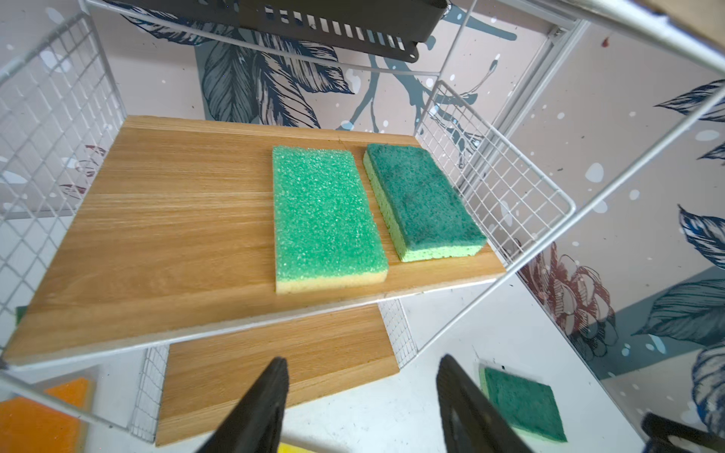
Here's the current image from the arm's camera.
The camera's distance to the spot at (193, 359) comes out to 0.314m.
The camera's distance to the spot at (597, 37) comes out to 0.472m.
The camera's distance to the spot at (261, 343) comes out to 0.347m.
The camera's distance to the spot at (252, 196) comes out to 0.196m.
